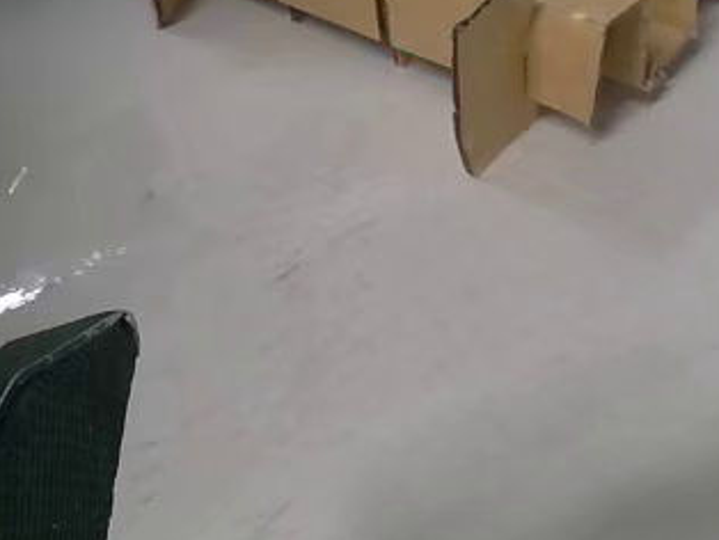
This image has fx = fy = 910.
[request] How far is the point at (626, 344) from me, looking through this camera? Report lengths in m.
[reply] About 0.201 meters from the camera.
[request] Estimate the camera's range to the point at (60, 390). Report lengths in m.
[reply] Around 0.080 meters.
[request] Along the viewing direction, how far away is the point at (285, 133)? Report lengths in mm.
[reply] Close to 263 millimeters.
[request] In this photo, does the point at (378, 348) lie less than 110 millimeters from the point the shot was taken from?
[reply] Nope.
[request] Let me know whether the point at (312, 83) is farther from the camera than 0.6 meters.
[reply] Nope.
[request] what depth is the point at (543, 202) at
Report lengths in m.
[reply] Maybe 0.230 meters.
